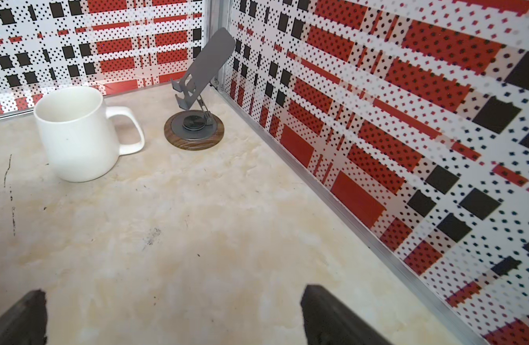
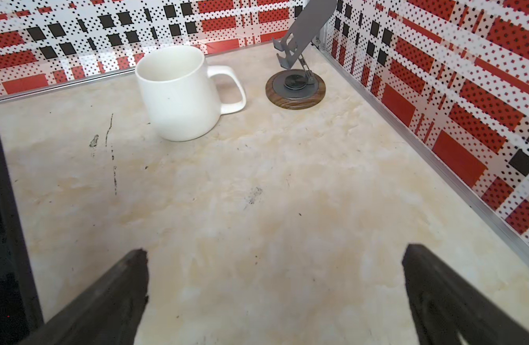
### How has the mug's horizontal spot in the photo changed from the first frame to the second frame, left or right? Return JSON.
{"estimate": "right"}

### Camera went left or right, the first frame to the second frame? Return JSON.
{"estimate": "left"}

